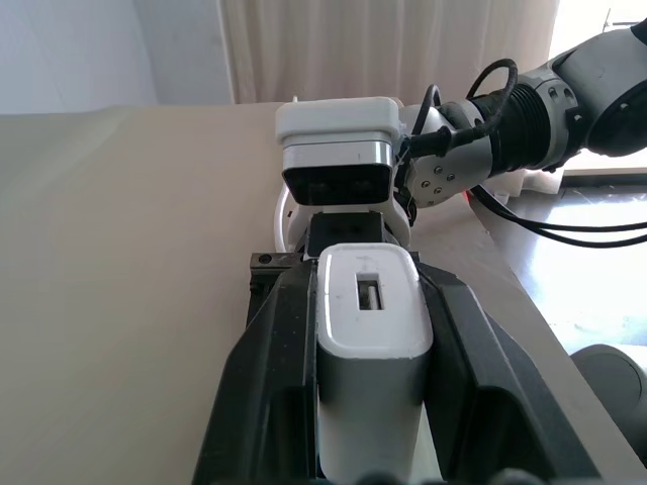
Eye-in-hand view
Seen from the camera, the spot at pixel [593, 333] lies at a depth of 126.0 cm.
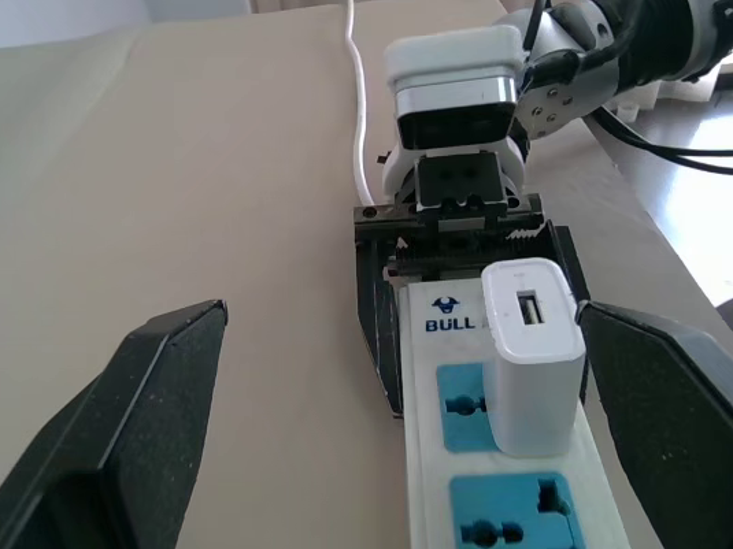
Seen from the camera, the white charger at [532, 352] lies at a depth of 14.6 cm.
